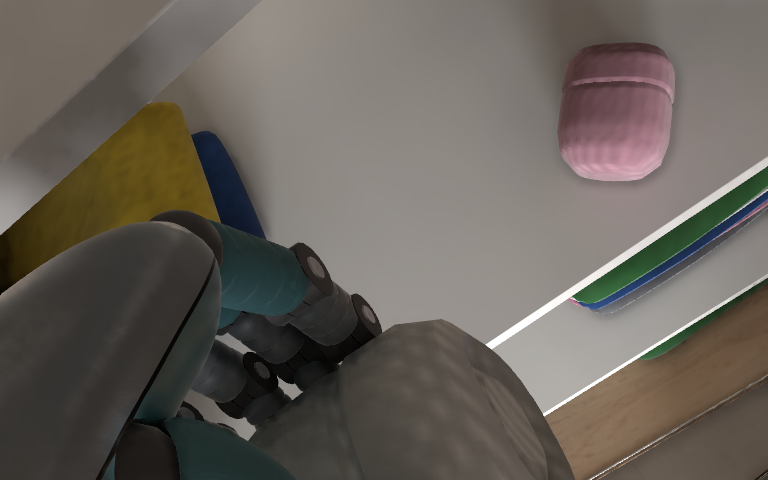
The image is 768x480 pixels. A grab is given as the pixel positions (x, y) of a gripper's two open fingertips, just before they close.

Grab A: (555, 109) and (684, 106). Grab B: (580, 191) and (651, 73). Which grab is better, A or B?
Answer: A

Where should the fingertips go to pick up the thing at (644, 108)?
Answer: [[551, 120], [690, 116]]

